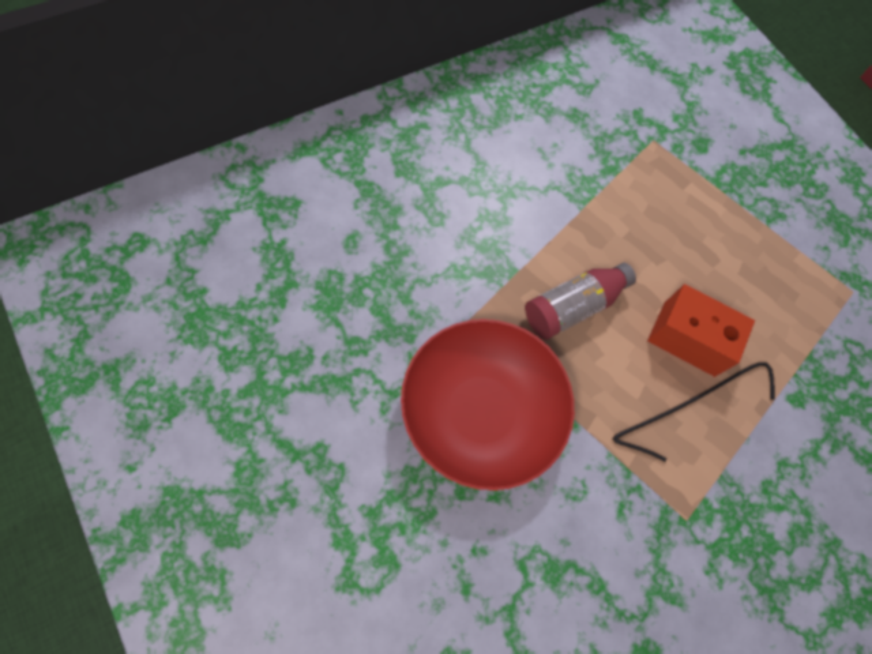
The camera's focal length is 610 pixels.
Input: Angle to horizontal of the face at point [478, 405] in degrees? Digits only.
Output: 0
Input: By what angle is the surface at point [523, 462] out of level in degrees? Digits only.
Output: 42
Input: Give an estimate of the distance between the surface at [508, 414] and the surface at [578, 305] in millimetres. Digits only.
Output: 147
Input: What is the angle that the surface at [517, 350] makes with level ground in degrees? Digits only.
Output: 45
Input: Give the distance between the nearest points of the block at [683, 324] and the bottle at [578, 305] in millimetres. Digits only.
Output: 46
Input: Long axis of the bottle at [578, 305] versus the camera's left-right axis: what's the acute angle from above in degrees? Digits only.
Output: 29
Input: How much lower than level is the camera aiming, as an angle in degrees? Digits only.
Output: 68
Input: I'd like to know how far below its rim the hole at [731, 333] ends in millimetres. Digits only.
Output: 20
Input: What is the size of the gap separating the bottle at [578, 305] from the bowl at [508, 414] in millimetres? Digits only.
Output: 19
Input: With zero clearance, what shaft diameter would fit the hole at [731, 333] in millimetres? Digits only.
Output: 19
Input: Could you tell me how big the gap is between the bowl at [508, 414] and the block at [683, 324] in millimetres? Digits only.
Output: 130
